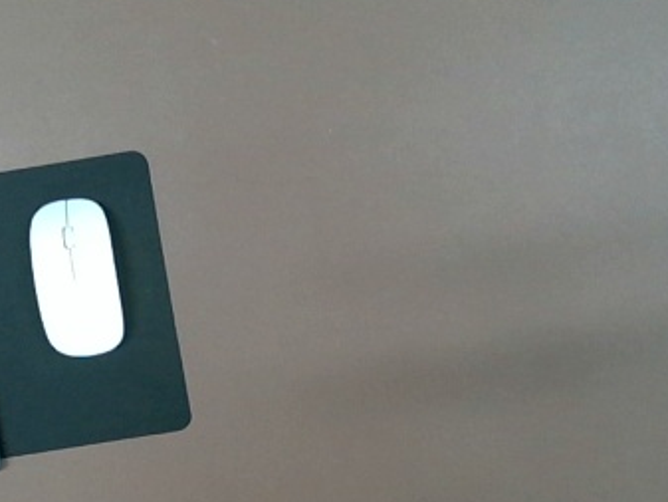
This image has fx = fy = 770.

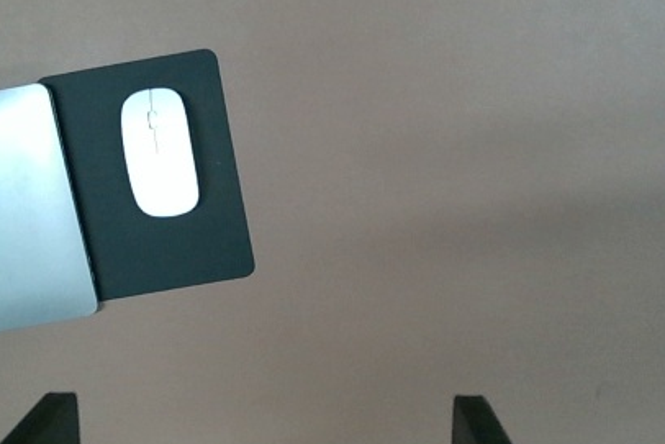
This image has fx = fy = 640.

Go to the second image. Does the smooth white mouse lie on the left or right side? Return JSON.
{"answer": "left"}
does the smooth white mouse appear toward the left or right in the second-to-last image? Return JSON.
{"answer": "left"}
